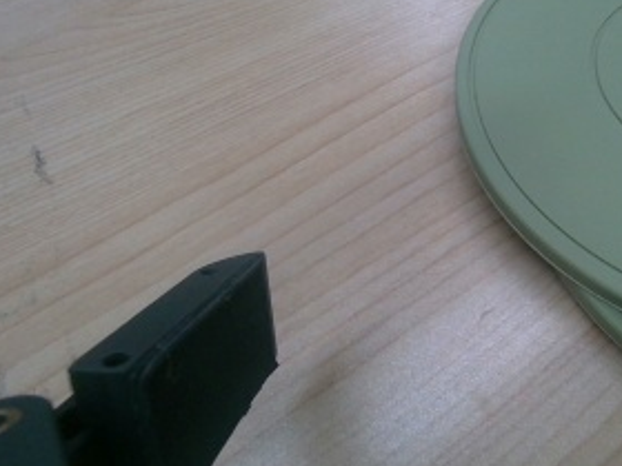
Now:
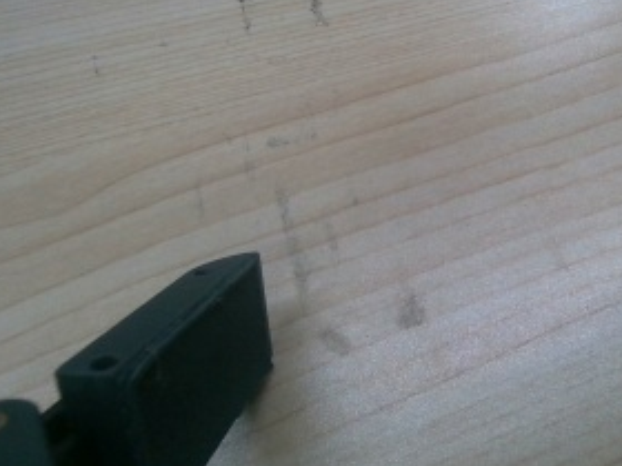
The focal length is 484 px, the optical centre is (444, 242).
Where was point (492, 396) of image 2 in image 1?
out of view
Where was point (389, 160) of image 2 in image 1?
[108, 308]
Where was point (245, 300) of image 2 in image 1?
on the gripper
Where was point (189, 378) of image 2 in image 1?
on the gripper
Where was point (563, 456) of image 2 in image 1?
out of view
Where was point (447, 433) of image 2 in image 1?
out of view
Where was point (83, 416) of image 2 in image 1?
on the gripper
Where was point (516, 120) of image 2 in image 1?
[229, 238]
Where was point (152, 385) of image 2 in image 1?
on the gripper
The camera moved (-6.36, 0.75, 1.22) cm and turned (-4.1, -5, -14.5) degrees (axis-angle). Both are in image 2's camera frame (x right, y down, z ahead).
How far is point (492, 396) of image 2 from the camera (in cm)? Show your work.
Same point in image 1: out of view, so can't triangulate
Depth ≈ 9.7 cm
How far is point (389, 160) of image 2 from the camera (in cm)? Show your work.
Same point in image 1: (108, 308)
Lens distortion: small
With the camera's turn undone = (108, 308) rotated by (4.1, 5, 14.5) degrees = (166, 195)
Parallax in x = 166 − 389 = -223 px
Pixels from centre = 166 − 444 = -278 px
Depth = (focal length × move right − pixels from centre × move ahead) / parallax = (484 × (-6.36) − (-278) × 1.22) / (-223) = (-3078.24 − (-339.16)) / (-223) = -2739.08 / (-223) = 12.3 cm
